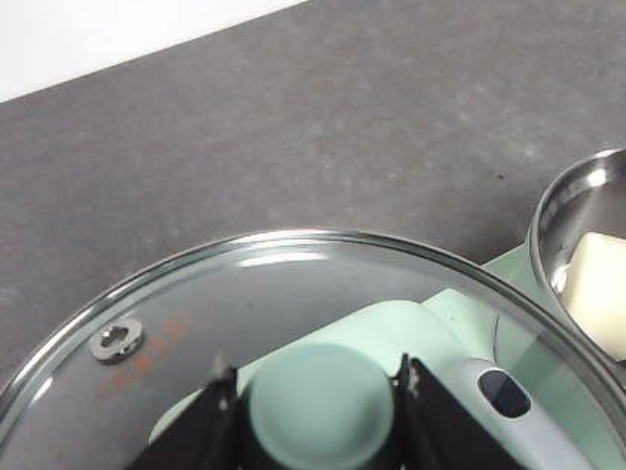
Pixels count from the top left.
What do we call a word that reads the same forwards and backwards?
A word that reads the same in both directions is called a palindrome.
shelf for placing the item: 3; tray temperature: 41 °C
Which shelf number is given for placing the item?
The item should go on shelf 3.
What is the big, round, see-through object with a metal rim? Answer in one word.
Lid
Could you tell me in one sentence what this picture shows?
A round glass lid with a pale green knob is held by dark gripper fingers above a grey surface, with pale green items beneath it and part of a shiny metal container at the right.
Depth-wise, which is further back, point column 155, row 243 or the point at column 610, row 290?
In terms of distance to the camera, between point column 155, row 243 and the point at column 610, row 290 the larger belongs to point column 155, row 243.
